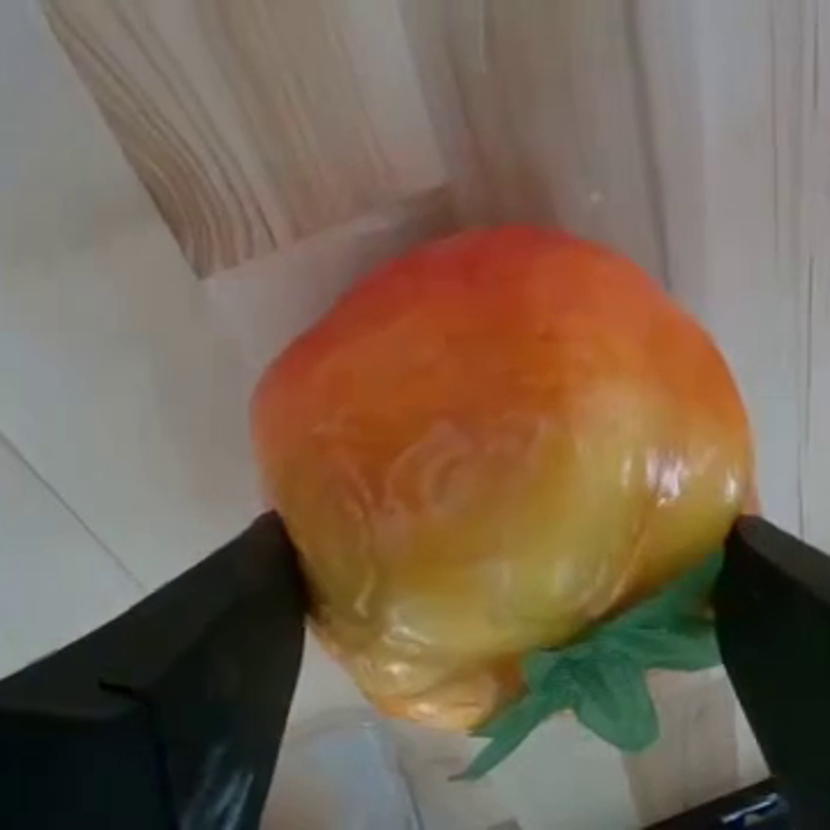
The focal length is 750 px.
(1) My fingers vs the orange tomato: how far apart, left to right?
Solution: 0.003 m left.
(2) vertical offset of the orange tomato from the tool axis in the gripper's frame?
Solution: 0.020 m up.
